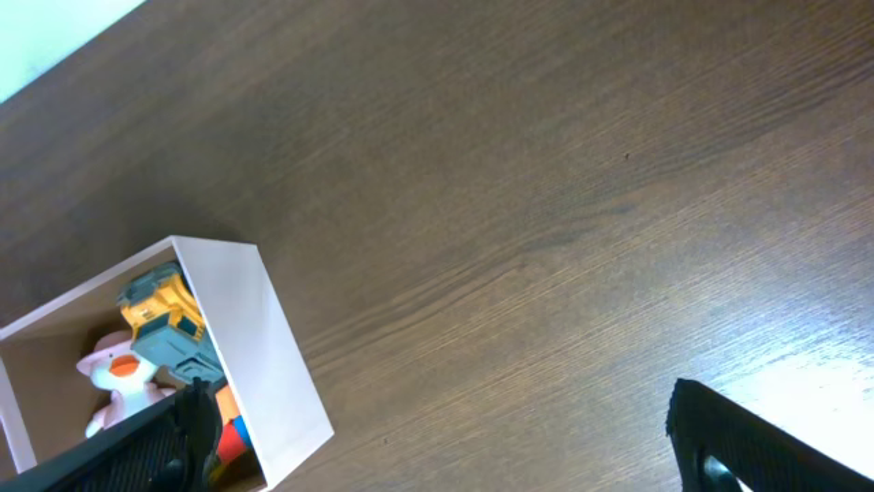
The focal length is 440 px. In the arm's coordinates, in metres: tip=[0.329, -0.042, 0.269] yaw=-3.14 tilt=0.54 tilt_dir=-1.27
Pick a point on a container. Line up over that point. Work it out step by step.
Container: at (260, 340)
Where the gripper would land: (492, 315)
Error right in the picture ≈ -0.177 m
Error up in the picture ≈ -0.020 m
Picture right, in the arm's axes = (cos(yaw), sin(yaw)) = (cos(-3.14), sin(-3.14)) = (-1.000, -0.002)
Picture up, in the arm's axes = (-sin(yaw), cos(yaw)) = (0.002, -1.000)
Move = error right × picture right + error up × picture up = -0.177 × (-1.000, -0.002) + (-0.020) × (0.002, -1.000) = (0.177, 0.020) m
Goal = tip + move = (0.329, -0.042) + (0.177, 0.020) = (0.506, -0.022) m
Length of the move = √(0.177² + 0.020²) = 0.178 m
Lined up before moving (within 0.02 m)? 0.178 ≥ 0.02, so no
